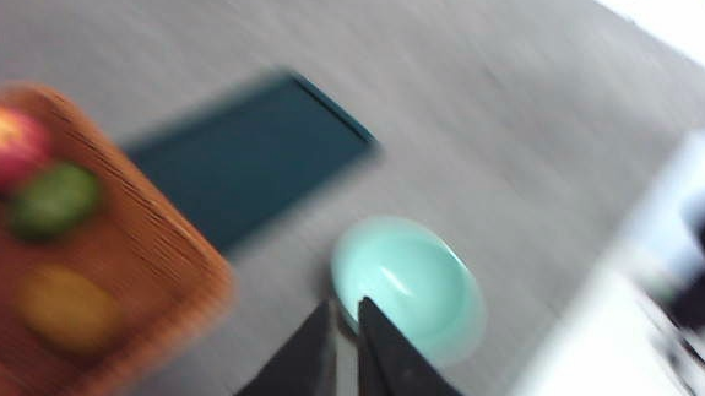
### To slip past the wicker basket seen at (x=17, y=394) without contact, should the gripper travel along the left or right part of the frame?
right

### Would a small pan to the left move the wicker basket seen at (x=17, y=394) closer to the edge of the picture?
no

